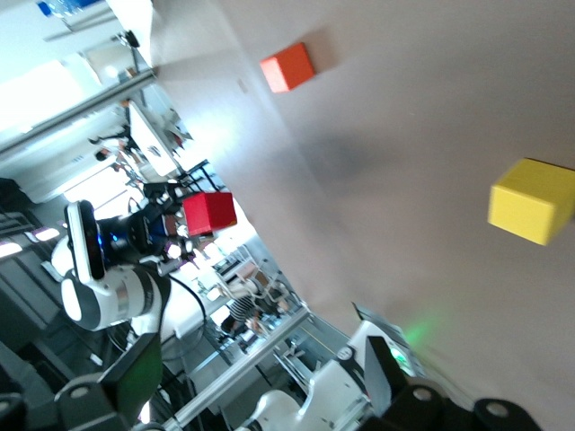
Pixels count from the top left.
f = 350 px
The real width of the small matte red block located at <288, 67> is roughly 6.4 cm.
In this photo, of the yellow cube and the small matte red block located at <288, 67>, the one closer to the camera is the yellow cube.
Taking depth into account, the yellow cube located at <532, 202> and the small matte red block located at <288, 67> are 33.1 cm apart.
